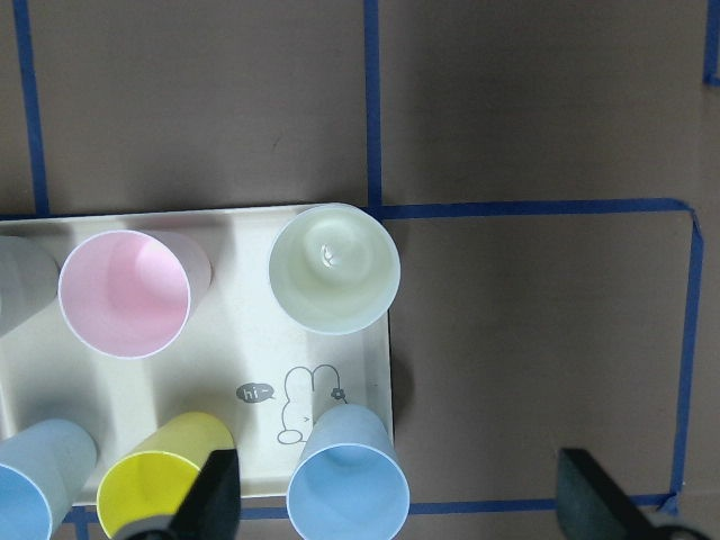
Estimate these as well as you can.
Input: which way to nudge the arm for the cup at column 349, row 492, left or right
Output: Left.
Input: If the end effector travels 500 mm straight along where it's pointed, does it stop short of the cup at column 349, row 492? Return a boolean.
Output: False
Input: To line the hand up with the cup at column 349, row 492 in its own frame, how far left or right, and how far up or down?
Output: Left 23 mm / down 124 mm.
